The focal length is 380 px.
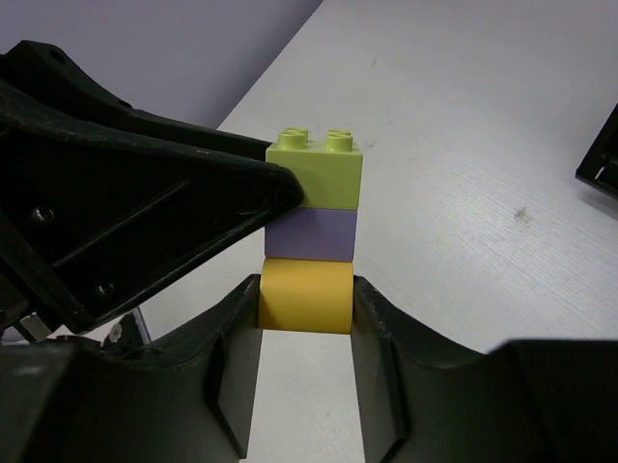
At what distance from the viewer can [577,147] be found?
34.0 cm

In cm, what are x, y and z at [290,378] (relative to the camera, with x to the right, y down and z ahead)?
(-1.7, 16.1, 41.1)

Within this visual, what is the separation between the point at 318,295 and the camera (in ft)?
0.418

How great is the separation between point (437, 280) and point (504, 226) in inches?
3.08

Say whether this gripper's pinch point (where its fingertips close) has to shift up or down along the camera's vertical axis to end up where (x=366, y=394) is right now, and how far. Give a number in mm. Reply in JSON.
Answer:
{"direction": "down", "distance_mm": 22}

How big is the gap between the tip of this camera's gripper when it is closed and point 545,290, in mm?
260

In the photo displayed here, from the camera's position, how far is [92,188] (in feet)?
0.385

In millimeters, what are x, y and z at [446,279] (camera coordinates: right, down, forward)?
(134, 47, 360)

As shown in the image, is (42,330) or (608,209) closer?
(42,330)

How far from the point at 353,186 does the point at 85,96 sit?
0.112m

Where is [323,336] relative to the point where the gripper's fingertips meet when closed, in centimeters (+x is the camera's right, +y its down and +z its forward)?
(2.0, 9.3, 25.9)

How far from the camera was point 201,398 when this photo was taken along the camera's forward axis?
0.211 ft

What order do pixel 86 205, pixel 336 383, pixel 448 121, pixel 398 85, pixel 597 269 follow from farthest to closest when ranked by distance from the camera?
1. pixel 398 85
2. pixel 448 121
3. pixel 336 383
4. pixel 597 269
5. pixel 86 205

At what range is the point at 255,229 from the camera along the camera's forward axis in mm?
127

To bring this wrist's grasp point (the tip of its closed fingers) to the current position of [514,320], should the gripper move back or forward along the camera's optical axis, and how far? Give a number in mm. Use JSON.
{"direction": "forward", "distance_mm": 169}

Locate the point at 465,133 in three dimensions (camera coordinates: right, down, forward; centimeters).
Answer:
(17.1, -10.3, 40.5)

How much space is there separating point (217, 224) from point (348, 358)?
29.9 centimetres

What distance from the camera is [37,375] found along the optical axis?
32mm

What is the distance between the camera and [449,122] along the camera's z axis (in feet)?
1.375

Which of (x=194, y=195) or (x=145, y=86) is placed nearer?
(x=194, y=195)

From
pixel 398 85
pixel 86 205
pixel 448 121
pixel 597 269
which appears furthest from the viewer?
pixel 398 85

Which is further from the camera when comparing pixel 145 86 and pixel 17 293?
pixel 145 86

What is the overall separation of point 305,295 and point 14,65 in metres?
0.125

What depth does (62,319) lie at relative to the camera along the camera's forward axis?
12.2 centimetres

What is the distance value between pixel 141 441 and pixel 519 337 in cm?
33.5

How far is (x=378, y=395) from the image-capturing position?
0.081 m

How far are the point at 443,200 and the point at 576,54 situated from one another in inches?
7.51
